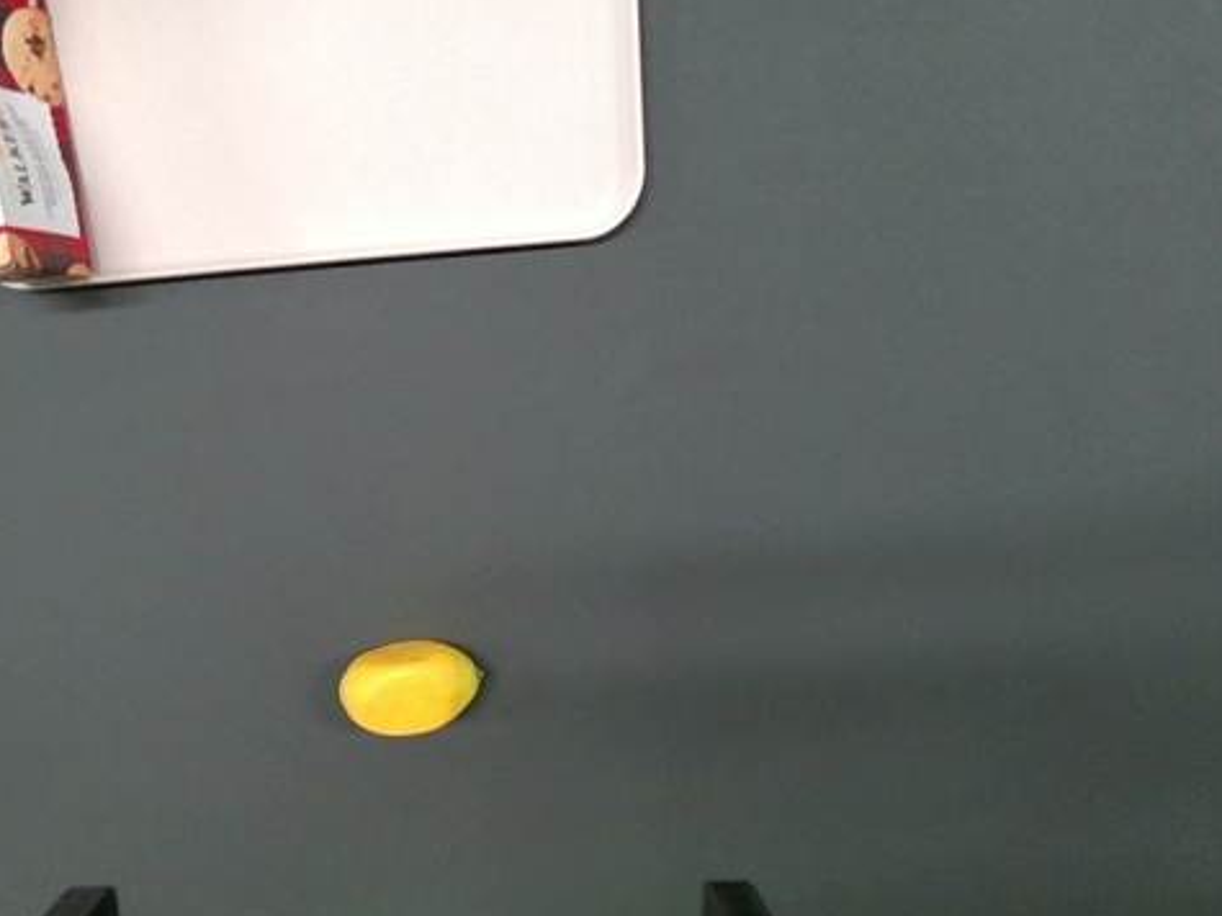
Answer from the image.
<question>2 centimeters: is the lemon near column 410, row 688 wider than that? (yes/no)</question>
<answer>Yes</answer>
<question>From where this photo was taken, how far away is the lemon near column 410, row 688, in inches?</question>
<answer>23</answer>
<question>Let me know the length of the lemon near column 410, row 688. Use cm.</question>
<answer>9</answer>
